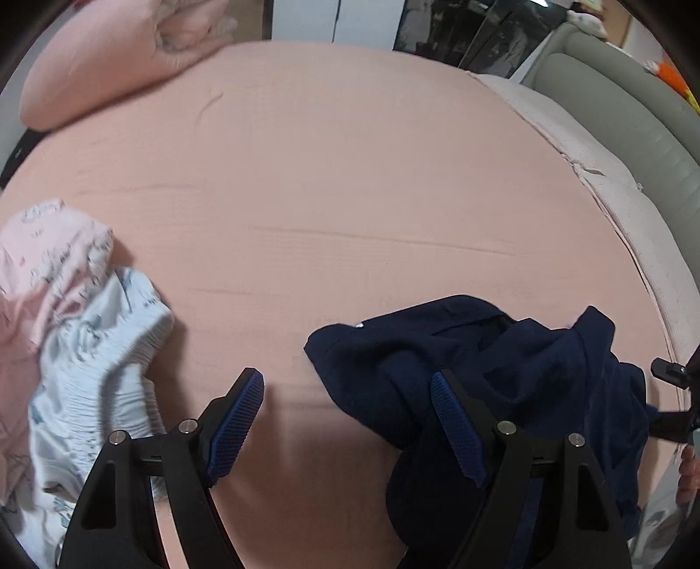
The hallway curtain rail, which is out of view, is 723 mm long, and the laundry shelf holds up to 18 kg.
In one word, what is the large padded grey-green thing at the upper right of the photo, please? Headboard
Depth to the pink bed at (350, 184), please. Round it. 0.24 m
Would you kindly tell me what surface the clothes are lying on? A bed with a pink cover
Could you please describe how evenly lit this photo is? The light is soft and fairly even across the middle, with darker corners at the edges of the view.
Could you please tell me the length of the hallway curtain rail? 723 mm
